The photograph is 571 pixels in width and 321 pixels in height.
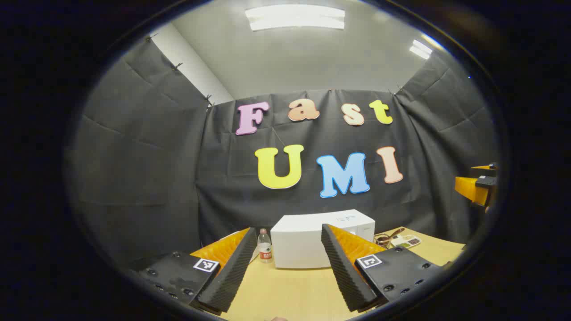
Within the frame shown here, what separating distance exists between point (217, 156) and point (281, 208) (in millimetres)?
682

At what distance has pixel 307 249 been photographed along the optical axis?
0.497m

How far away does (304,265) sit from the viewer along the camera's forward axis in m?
0.492

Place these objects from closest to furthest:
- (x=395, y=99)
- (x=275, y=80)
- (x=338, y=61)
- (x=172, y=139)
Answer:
(x=172, y=139)
(x=395, y=99)
(x=338, y=61)
(x=275, y=80)

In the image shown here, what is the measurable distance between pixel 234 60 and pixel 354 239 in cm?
302.7

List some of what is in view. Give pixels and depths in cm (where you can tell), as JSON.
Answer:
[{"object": "wooden table", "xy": [290, 290]}, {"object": "white microwave", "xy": [308, 243], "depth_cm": 49.9}, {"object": "water bottle", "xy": [264, 245]}]

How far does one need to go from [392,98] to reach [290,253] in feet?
6.189

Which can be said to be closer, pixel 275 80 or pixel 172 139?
pixel 172 139

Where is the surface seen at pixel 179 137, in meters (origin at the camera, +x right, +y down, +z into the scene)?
(-0.821, -0.225, 0.857)

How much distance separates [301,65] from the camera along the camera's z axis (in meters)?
2.002

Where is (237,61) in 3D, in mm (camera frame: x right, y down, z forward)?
(-908, -2146, 1891)

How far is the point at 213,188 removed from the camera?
0.971 m

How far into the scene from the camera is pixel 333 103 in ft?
3.880

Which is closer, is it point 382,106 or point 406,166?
point 406,166

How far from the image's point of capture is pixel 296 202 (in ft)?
3.012

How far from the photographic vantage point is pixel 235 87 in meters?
2.550

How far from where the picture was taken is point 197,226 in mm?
835

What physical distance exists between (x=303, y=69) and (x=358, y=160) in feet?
7.405
